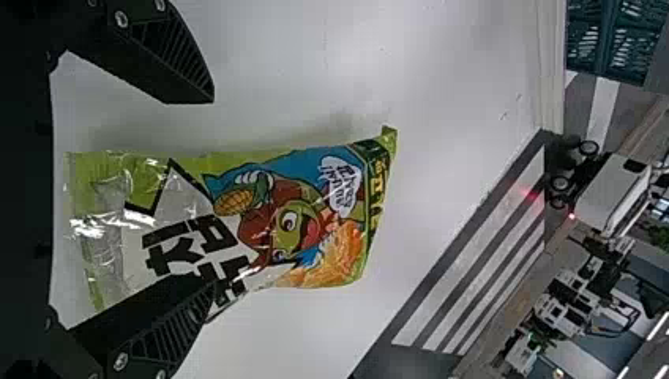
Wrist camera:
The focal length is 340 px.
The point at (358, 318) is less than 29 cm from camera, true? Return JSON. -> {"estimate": false}
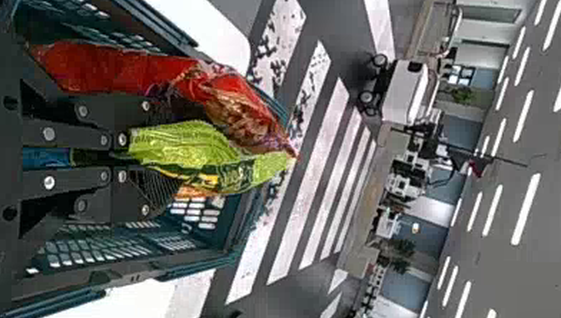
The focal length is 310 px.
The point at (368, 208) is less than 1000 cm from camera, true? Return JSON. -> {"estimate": true}
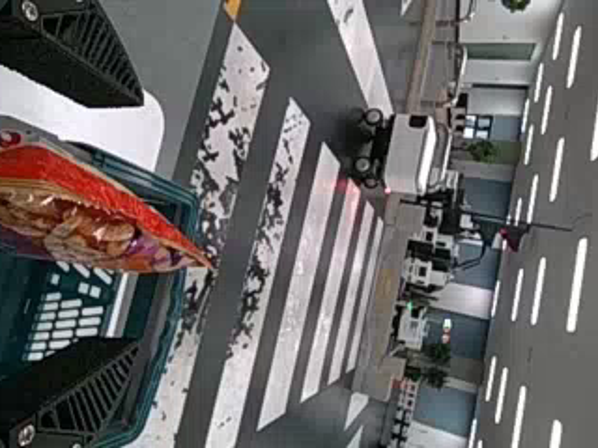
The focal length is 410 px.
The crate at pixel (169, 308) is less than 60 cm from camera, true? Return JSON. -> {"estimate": true}
